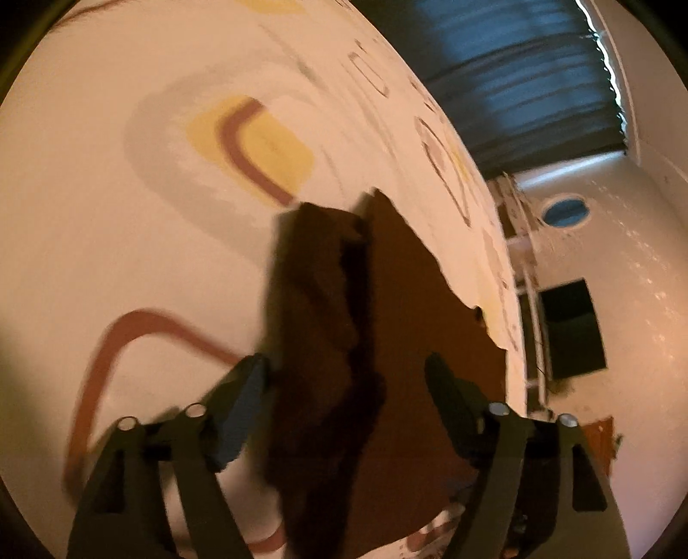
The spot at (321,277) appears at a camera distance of 135 mm.
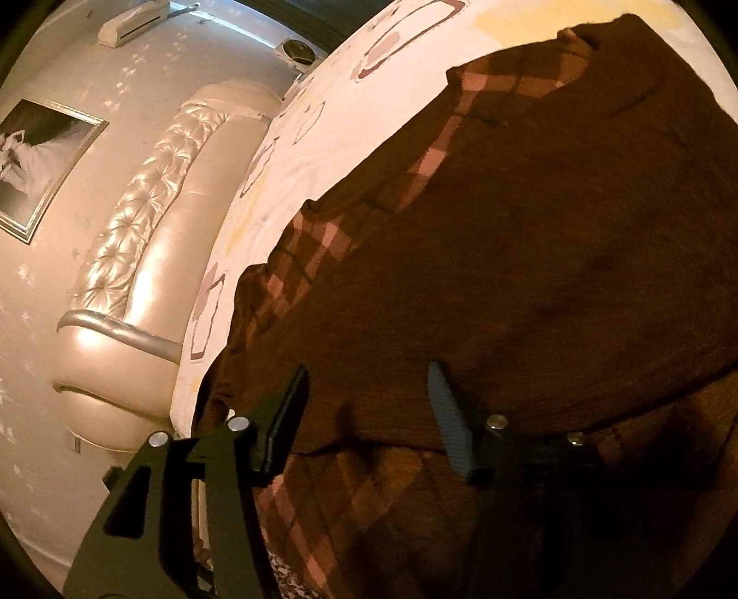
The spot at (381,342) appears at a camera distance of 137 mm.
